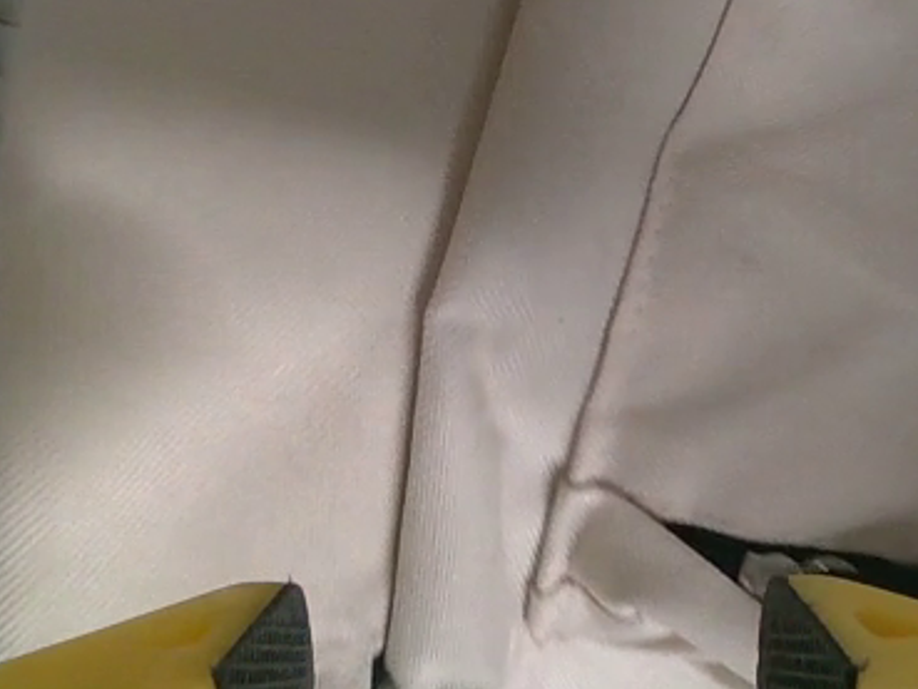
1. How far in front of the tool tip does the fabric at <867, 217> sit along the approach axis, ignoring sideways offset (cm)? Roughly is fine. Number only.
8
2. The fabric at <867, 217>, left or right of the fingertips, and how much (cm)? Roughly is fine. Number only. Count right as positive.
+6
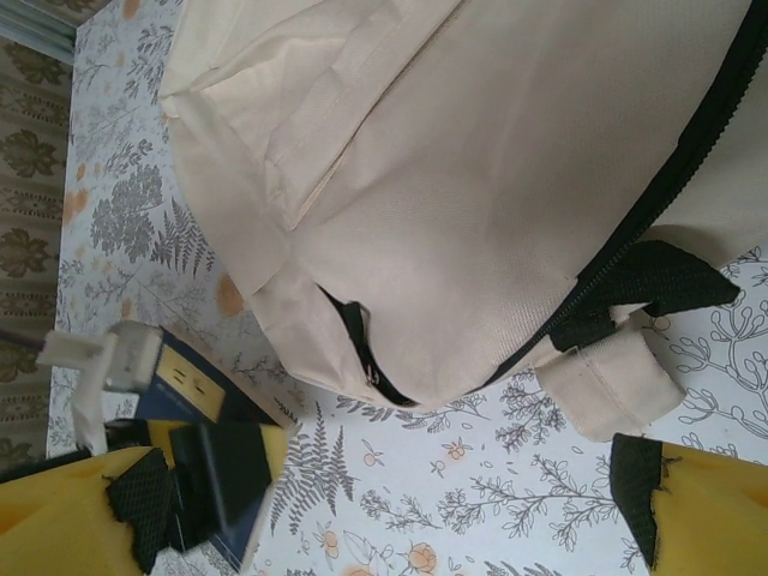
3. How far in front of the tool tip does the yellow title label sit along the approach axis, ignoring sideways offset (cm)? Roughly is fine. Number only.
25
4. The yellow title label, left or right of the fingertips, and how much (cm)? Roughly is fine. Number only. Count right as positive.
-17
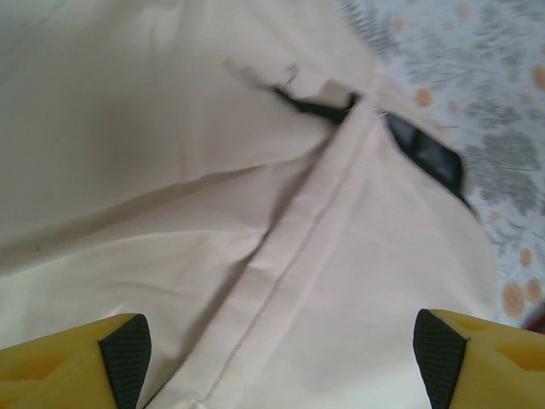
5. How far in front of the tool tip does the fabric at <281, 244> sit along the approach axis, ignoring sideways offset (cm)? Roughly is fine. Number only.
10
